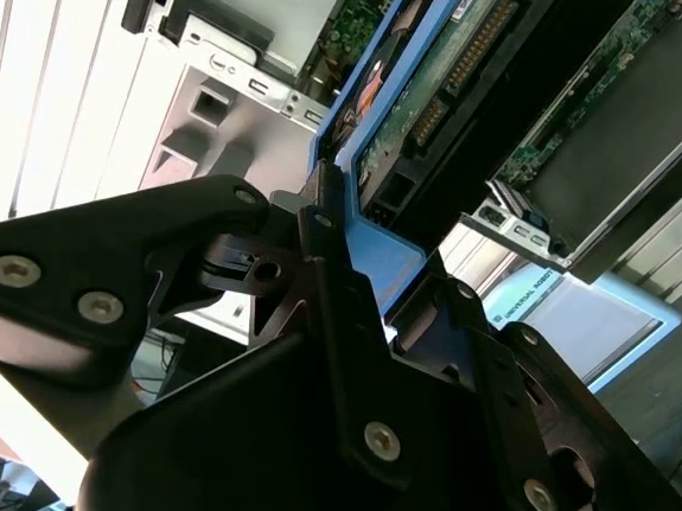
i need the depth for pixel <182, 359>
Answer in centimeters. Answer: Roughly 128.4 centimeters.
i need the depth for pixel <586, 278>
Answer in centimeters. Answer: Roughly 34.9 centimeters.
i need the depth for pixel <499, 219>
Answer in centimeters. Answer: Roughly 32.4 centimeters.
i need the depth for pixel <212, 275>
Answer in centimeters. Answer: Roughly 10.8 centimeters.
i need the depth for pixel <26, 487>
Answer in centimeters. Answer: Roughly 201.8 centimeters.
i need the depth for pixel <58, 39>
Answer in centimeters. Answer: Roughly 42.2 centimeters.
